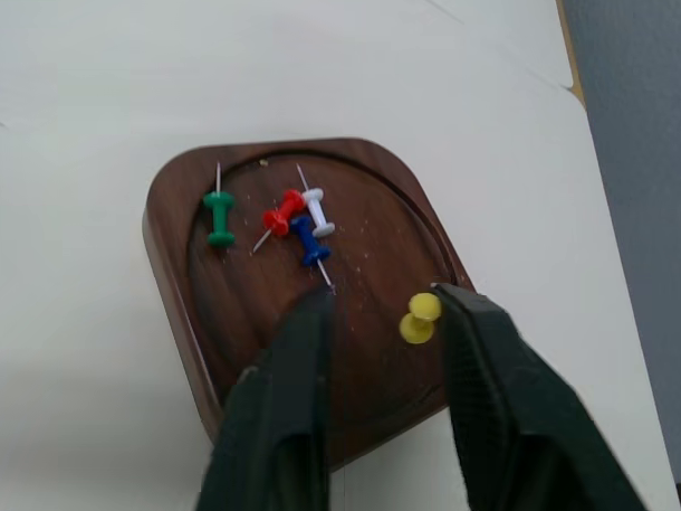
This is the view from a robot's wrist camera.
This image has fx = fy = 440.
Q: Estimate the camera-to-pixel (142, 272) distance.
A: Around 119 mm.
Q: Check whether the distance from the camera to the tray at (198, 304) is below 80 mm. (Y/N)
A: N.
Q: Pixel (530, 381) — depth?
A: Around 63 mm.
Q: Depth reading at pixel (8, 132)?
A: Around 116 mm.
